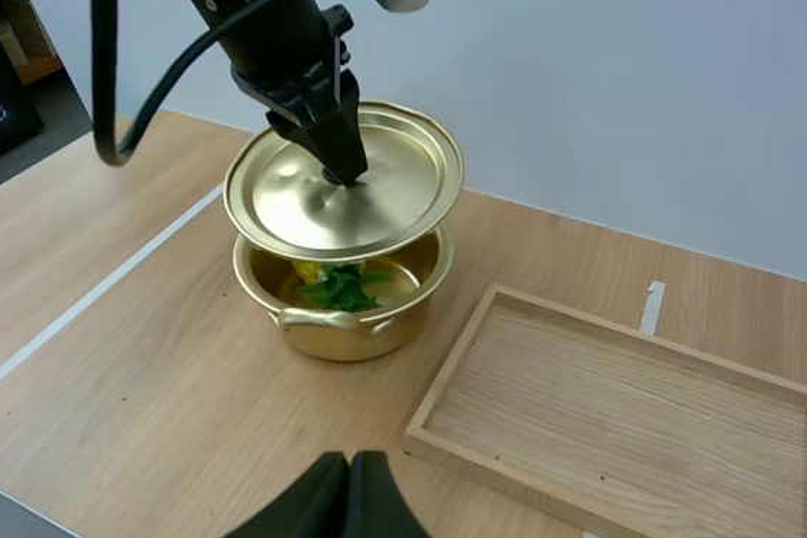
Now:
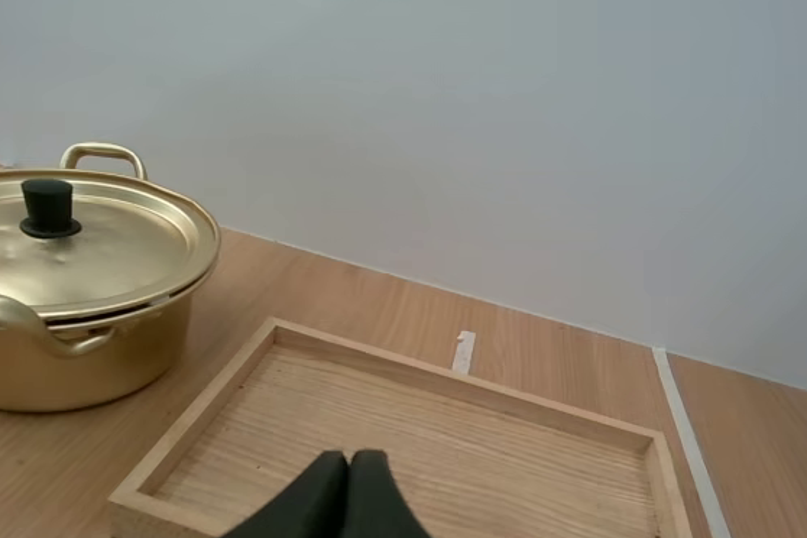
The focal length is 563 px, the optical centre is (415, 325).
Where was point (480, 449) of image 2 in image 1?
[661, 399]
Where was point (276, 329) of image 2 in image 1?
[497, 294]
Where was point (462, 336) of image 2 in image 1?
[652, 287]
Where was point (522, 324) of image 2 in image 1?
[713, 271]
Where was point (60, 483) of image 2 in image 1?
[368, 413]
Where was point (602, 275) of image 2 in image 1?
[803, 226]
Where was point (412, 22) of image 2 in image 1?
[619, 1]
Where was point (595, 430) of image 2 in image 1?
[768, 388]
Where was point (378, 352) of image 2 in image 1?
[578, 314]
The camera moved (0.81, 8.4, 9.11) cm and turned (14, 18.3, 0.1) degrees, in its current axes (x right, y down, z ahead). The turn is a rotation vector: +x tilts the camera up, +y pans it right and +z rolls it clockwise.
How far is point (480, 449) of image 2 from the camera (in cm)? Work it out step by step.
Same point in image 1: (661, 399)
Lens distortion: small
Corrected for the turn = (661, 399) rotated by (-14, -18.3, -0.1) degrees = (475, 535)
Parallax in y = 535 − 449 = 86 px
Pixels from centre = 535 − 325 = 210 px
Depth = (focal length × move down − pixels from centre × move ahead) ÷ parallax = (563 × 8.4 − 210 × 9.11) ÷ 86 = (4729.2 − 1913.1) ÷ 86 = 2816.1 ÷ 86 = 32.7 cm
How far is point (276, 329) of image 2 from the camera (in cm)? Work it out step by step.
Same point in image 1: (497, 294)
Lens distortion: small
Corrected for the turn = (497, 294) rotated by (-14, -18.3, -0.1) degrees = (315, 434)
Parallax in y = 434 − 329 = 105 px
Pixels from centre = 434 − 325 = 109 px
Depth = (focal length × move down − pixels from centre × move ahead) ÷ parallax = (563 × 8.4 − 109 × 9.11) ÷ 105 = (4729.2 − 992.99) ÷ 105 = 3736.21 ÷ 105 = 35.6 cm
